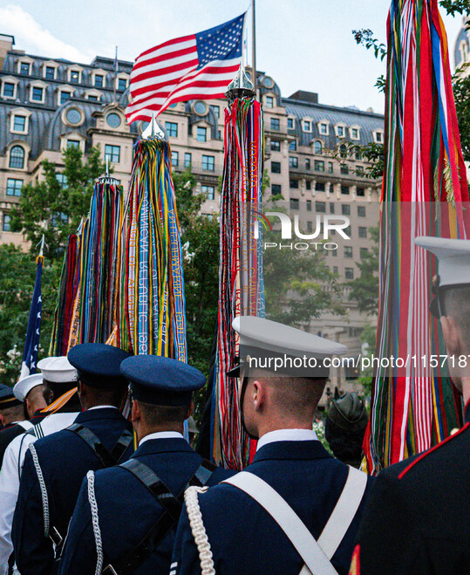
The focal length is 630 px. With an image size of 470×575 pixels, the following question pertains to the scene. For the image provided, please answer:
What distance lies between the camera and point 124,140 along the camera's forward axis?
46.6 metres

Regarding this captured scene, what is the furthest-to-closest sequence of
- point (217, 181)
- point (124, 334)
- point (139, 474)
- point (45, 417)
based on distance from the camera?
point (217, 181), point (124, 334), point (45, 417), point (139, 474)

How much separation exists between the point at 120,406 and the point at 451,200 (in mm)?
2280

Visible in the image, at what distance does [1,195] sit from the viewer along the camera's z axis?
48709 millimetres

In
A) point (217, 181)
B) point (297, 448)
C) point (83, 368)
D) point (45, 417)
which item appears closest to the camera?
point (297, 448)

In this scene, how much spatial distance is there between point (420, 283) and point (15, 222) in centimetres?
2777

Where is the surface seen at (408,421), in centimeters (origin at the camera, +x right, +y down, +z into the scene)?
(79, 61, 284)

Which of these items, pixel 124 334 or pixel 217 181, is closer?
pixel 124 334

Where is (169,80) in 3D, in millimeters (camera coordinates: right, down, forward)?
(-742, -2347, 7133)

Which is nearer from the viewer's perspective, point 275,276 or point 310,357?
point 310,357

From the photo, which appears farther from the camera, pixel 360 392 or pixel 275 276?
pixel 360 392

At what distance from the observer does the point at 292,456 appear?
2168 millimetres

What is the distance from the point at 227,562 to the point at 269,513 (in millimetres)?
199

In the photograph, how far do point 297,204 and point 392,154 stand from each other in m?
0.55

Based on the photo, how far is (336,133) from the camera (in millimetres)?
65954

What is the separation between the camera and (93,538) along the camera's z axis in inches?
107

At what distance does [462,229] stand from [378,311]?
536 mm

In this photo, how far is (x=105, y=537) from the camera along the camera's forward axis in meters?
2.69

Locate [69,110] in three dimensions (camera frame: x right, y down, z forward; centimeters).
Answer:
(-1300, -1389, 4940)

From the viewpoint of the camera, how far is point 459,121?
7.97 m

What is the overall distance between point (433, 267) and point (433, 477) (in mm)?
1643

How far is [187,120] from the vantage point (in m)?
48.5

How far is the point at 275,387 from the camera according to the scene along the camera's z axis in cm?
223
